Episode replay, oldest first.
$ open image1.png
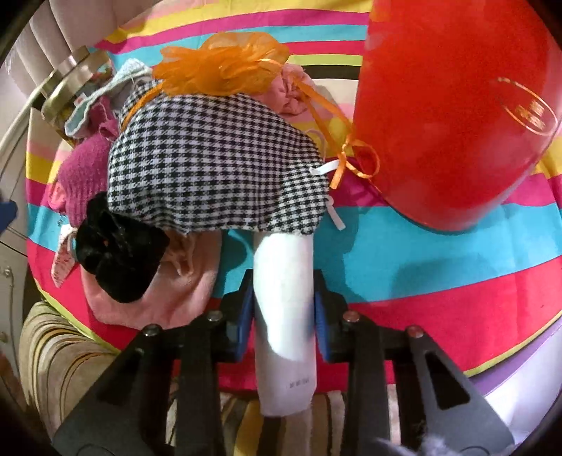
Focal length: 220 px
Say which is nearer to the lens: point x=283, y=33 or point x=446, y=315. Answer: point x=446, y=315
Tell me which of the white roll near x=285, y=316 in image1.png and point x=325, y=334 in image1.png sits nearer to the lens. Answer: point x=325, y=334 in image1.png
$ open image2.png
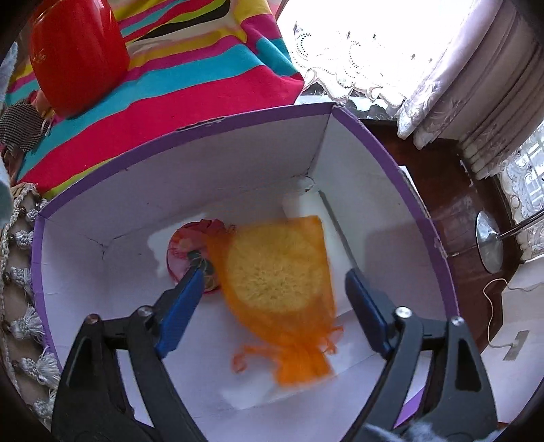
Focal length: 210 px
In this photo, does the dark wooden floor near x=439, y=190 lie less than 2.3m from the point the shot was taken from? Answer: Yep
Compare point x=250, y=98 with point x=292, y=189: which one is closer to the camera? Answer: point x=250, y=98
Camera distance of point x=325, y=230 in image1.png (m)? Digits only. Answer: 0.157
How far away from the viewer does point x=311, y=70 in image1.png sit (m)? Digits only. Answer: 0.247
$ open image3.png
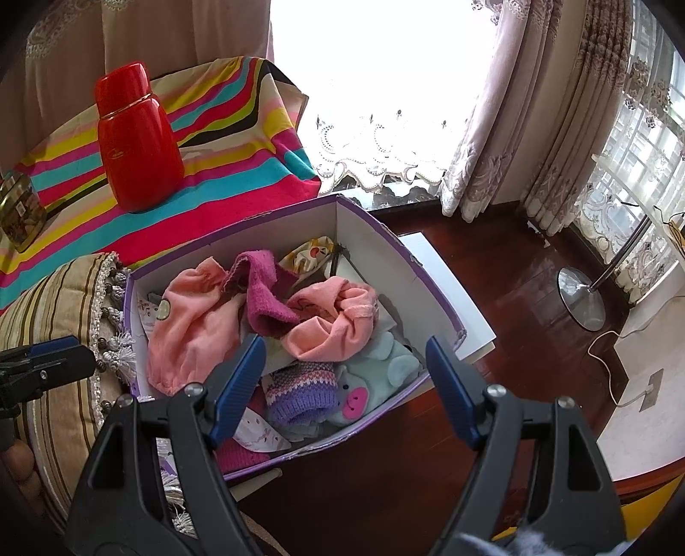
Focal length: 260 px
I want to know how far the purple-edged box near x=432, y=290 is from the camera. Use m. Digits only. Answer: 0.262
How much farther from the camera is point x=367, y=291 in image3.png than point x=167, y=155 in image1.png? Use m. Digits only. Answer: 0.187
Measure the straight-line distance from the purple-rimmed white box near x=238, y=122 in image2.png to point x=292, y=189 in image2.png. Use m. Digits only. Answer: 0.115
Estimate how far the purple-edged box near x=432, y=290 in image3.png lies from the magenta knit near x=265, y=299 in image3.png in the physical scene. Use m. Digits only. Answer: 0.164
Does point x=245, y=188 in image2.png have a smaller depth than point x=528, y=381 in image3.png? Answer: Yep
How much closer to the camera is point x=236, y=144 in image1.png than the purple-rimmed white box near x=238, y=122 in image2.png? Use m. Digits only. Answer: 0.038
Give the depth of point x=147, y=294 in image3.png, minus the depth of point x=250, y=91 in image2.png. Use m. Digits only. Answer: 0.090
